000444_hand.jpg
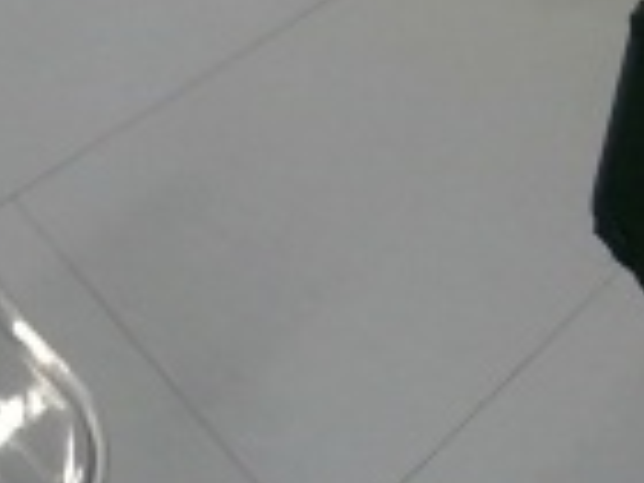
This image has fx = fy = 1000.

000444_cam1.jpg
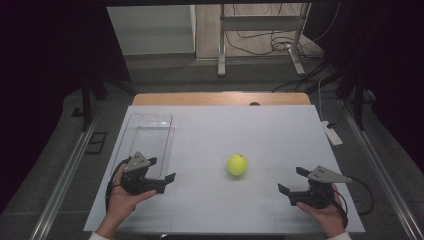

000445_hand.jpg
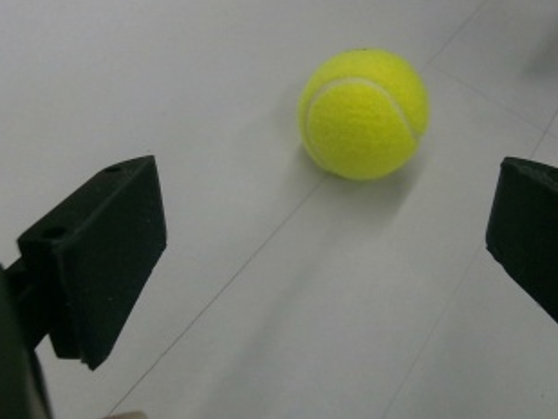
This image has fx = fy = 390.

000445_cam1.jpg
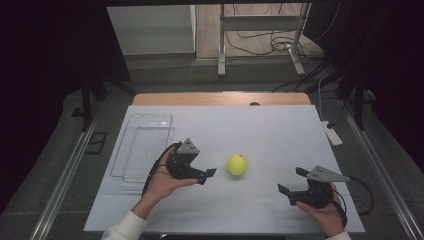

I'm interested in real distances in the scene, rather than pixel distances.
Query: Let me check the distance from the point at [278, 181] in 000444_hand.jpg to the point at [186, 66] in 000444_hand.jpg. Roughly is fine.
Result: 0.04 metres
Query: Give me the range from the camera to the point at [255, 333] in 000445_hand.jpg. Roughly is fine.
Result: 0.18 metres
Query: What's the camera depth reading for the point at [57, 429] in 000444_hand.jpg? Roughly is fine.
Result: 0.18 metres
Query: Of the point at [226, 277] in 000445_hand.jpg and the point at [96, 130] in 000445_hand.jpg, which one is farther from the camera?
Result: the point at [96, 130] in 000445_hand.jpg
